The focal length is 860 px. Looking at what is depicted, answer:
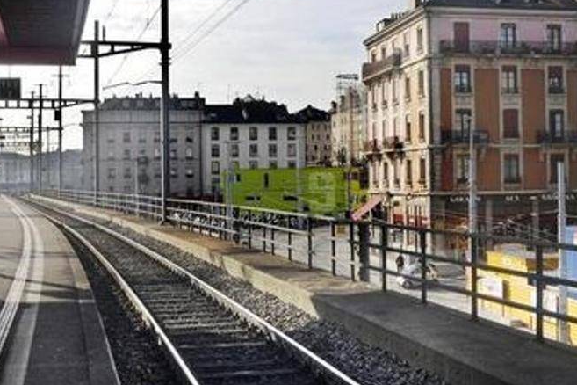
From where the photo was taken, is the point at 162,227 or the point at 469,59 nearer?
the point at 469,59

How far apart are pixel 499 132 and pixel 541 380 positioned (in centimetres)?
1022

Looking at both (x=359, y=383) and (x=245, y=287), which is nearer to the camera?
(x=359, y=383)

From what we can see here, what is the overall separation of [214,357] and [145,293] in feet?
19.3

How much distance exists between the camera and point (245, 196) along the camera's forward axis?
66118mm

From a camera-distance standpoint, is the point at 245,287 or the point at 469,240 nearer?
the point at 469,240

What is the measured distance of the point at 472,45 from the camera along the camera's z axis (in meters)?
15.2

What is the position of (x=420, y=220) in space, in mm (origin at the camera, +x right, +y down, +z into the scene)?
(3003, 626, 19616)

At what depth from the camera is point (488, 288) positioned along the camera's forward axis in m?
25.8

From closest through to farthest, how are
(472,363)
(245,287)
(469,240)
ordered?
(472,363) → (469,240) → (245,287)

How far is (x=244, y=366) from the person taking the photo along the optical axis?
30.4ft

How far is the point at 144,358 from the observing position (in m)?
9.92

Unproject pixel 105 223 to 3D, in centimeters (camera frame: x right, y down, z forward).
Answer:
(-827, 140, 3903)

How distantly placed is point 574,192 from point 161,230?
13868 mm

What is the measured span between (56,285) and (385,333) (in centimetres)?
812

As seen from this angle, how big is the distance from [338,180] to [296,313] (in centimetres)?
5120

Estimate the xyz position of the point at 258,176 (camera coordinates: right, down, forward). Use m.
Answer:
(-2.33, -1.28, 67.16)

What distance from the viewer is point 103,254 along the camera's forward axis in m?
23.3

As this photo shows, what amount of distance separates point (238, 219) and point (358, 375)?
1236cm

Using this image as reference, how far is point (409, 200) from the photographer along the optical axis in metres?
19.2

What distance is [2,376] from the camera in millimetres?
8157

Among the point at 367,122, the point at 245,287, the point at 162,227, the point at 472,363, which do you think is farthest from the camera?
the point at 162,227

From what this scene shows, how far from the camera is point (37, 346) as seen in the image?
9635mm
